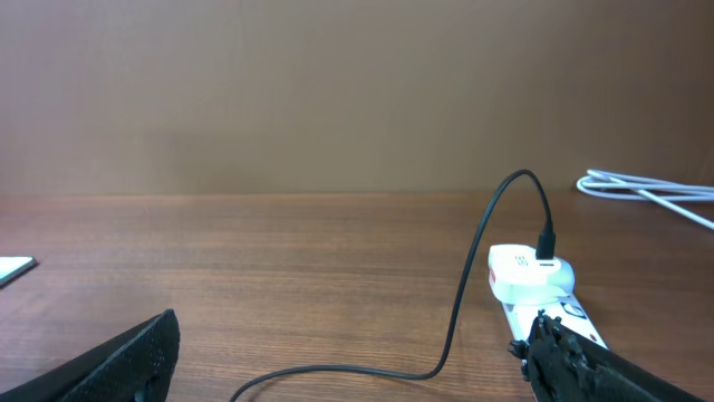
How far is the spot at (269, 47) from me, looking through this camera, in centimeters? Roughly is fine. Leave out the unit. 55
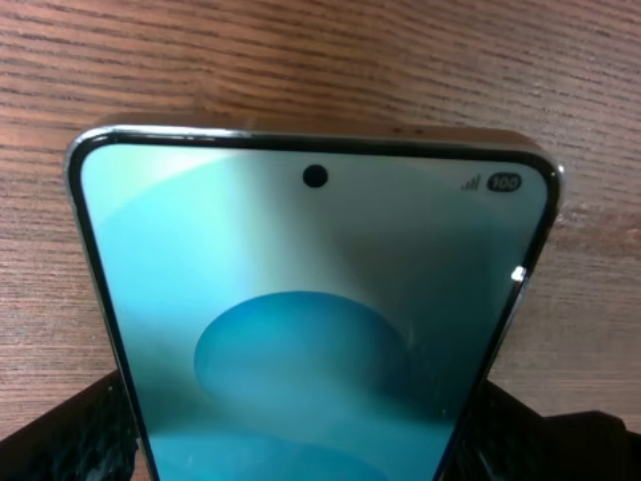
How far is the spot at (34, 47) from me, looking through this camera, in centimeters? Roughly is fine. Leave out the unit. 9
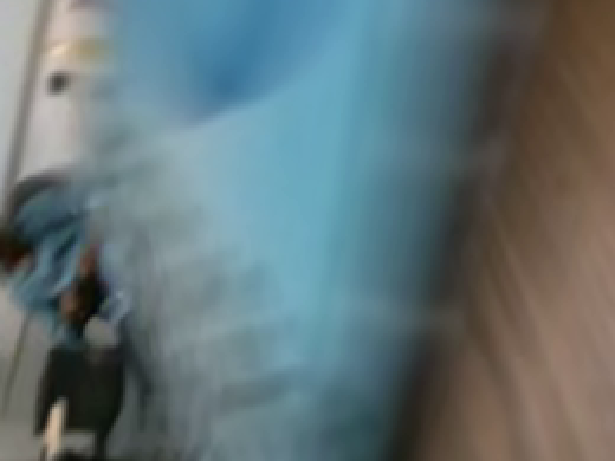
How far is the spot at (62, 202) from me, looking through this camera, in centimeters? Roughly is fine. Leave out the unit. 257
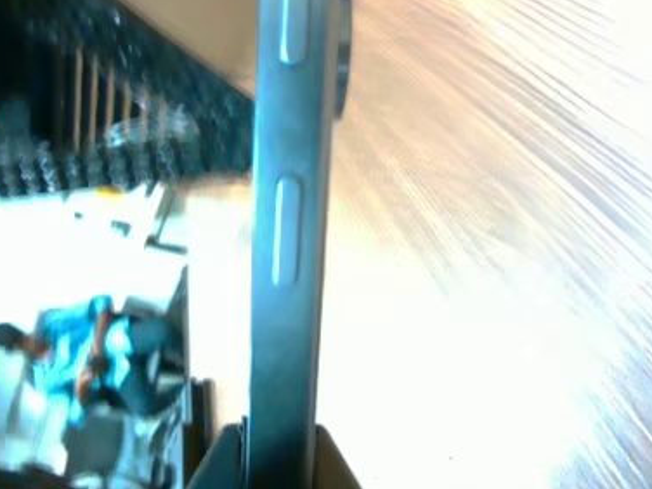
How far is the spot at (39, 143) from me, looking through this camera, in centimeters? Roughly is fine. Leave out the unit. 13
